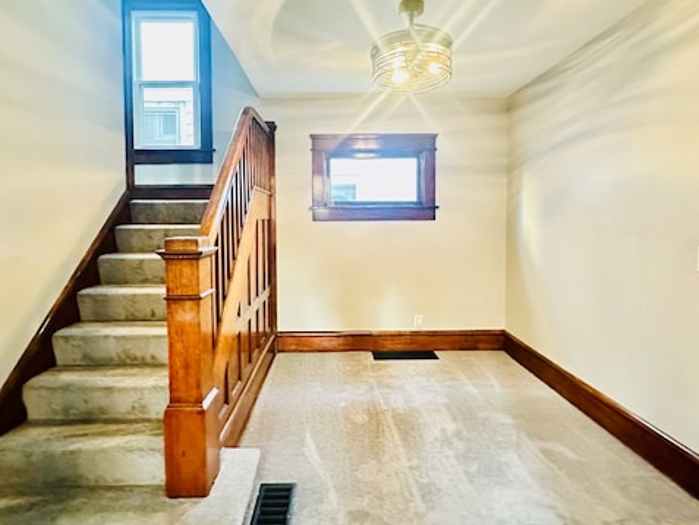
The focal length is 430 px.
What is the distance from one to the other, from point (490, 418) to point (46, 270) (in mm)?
2983

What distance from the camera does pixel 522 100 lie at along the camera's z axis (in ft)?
13.1

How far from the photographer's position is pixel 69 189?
2677 mm

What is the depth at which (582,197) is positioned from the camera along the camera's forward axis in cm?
310

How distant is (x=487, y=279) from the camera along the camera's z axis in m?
4.50

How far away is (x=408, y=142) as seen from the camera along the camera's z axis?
14.1 ft

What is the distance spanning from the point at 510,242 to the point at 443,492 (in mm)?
2763

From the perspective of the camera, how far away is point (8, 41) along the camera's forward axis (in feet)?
6.82

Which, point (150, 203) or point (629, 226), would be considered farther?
point (150, 203)

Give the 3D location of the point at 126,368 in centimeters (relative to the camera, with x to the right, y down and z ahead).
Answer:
(-128, 60, 245)

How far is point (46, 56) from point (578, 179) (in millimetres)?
3595

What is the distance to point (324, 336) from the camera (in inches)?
175

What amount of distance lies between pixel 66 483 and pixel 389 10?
3.00 meters

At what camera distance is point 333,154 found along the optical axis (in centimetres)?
430

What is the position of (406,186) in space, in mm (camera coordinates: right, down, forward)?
(596, -803, 4464)

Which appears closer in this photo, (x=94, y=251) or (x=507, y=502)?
(x=507, y=502)

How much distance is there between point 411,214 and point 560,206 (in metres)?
1.43

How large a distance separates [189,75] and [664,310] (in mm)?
4317

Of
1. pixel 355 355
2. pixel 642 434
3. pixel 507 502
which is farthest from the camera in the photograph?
pixel 355 355

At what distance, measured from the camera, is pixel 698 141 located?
215cm

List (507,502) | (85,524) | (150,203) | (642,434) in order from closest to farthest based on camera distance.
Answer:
(85,524)
(507,502)
(642,434)
(150,203)

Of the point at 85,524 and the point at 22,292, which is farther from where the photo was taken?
the point at 22,292

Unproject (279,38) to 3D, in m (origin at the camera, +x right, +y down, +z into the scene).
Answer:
(-0.48, -1.51, 2.77)
